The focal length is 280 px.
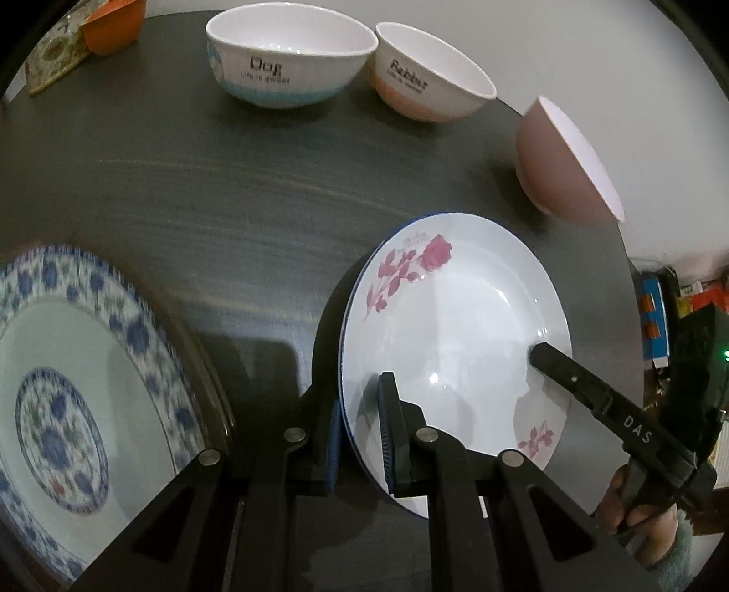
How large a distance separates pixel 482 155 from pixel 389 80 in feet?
0.396

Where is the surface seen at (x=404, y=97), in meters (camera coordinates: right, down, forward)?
(0.031, -0.157, 0.162)

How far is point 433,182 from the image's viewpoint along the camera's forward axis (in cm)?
18.5

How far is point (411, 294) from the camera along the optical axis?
150mm

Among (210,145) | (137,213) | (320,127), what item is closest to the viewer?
(137,213)

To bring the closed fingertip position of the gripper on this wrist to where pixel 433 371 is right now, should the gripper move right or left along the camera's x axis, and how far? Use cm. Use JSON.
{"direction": "right", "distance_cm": 3.8}

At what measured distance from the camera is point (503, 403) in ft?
0.517

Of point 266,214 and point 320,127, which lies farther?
point 320,127

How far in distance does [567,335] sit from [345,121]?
225mm

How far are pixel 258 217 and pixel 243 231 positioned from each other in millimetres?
11

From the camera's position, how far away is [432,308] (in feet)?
0.504

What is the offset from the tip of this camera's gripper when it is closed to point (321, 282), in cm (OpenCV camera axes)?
(-1.9, -4.9, 0.6)

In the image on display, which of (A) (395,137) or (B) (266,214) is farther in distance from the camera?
(A) (395,137)

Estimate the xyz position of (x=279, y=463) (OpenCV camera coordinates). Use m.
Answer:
(-0.022, 0.040, 0.065)

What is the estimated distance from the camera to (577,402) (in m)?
0.202

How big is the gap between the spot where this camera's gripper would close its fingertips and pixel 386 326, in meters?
0.031

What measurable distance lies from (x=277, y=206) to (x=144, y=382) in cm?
10.8

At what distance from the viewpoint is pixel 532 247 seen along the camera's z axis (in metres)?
0.217

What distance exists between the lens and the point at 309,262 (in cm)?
13.7

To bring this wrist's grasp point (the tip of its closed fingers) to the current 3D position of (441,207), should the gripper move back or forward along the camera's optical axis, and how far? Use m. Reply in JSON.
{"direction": "forward", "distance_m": 0.050}

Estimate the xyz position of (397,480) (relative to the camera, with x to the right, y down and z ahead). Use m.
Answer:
(0.009, 0.044, 0.064)

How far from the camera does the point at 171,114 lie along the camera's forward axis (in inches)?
4.88

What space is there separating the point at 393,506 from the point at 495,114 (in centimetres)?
43.0

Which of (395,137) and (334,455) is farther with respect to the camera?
(395,137)

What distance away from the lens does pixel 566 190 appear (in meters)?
0.177

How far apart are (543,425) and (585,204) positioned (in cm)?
18.0

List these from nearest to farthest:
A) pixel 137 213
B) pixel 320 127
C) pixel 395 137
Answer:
pixel 137 213 < pixel 320 127 < pixel 395 137
